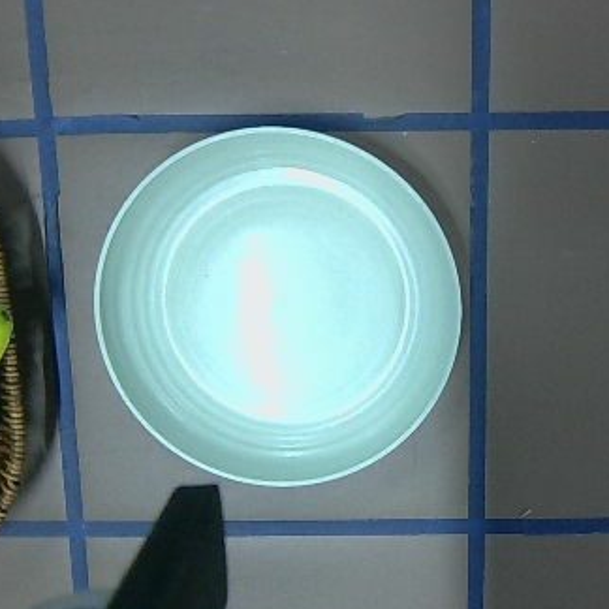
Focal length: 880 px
The side-to-side move that centers the gripper on the plate at pixel x=281, y=294 is 4 inches left.
Measured along the approach axis, the fingertips are short of the plate at pixel x=281, y=294 by 13 inches.
